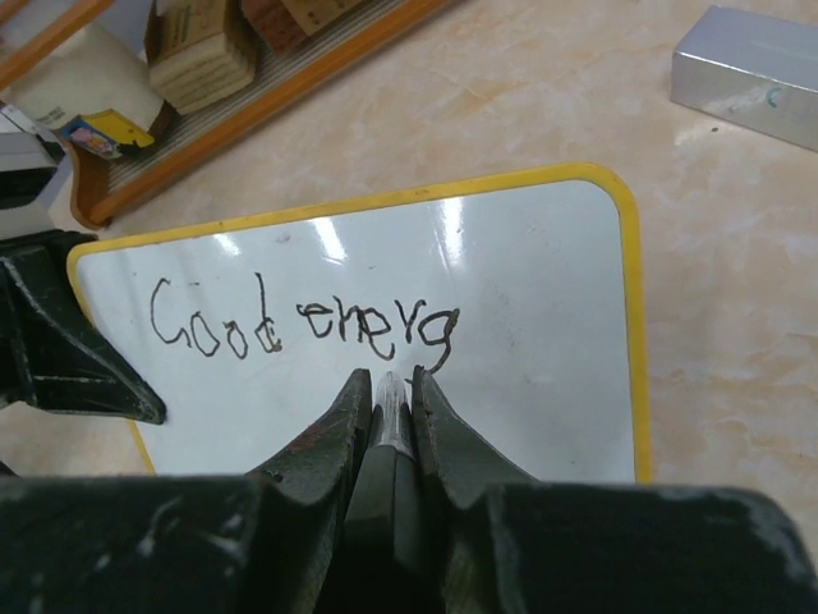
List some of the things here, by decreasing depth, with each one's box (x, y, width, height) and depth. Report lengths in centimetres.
wooden rack: [0, 0, 447, 229], 58.0 cm
white plastic jar: [0, 0, 174, 159], 49.6 cm
brown box: [146, 0, 111, 115], 48.7 cm
silver box: [671, 6, 147, 144], 27.1 cm

